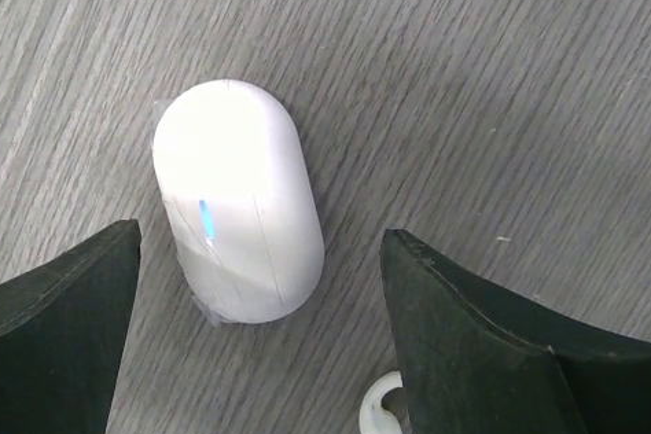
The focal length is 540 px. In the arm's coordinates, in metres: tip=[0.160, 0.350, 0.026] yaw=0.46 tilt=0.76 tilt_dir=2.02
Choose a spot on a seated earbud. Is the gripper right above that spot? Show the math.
Seated earbud: pixel (379, 426)
Going straight down, the gripper lands at: (257, 242)
Error right in the image ~ 0.036 m
Error up in the image ~ -0.057 m
Image right, in the arm's axes = (cos(yaw), sin(yaw)) = (cos(0.46), sin(0.46)) = (0.896, 0.444)
Image up, in the arm's axes = (-sin(yaw), cos(yaw)) = (-0.444, 0.896)
Move = error right * image right + error up * image up = 0.036 * (0.896, 0.444) + (-0.057) * (-0.444, 0.896) = (0.058, -0.035) m
Target = tip + move = (0.160, 0.350) + (0.058, -0.035) = (0.218, 0.315) m
Distance to move = sqrt(0.058**2 + (-0.035)**2) = 0.068 m
Lined up (within 0.02 m)? 0.068 >= 0.02, so no
